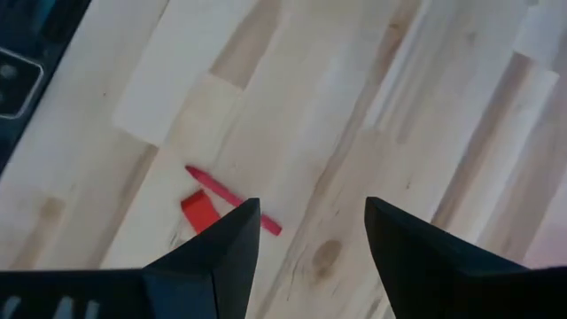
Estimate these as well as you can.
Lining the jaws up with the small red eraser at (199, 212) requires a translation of 7.8 cm left and 5.7 cm down.
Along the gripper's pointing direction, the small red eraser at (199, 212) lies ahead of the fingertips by 9.4 cm.
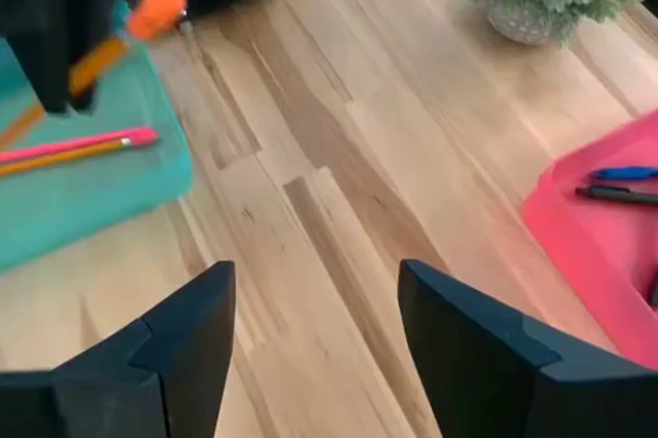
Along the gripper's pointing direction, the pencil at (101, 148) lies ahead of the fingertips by 30.3 cm.
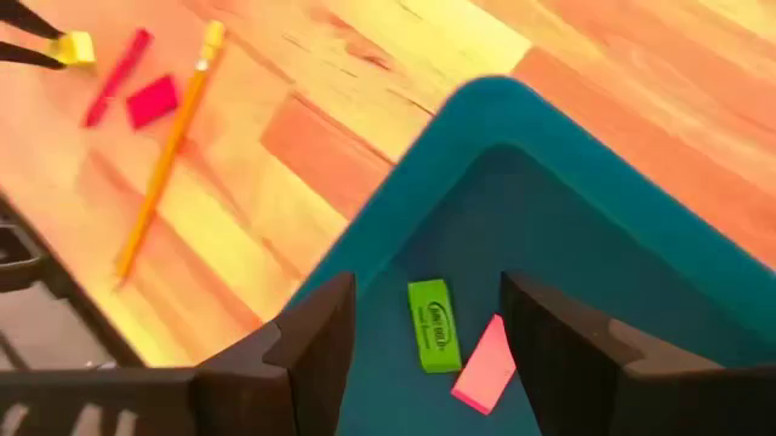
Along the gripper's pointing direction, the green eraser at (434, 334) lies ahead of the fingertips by 7.3 cm.
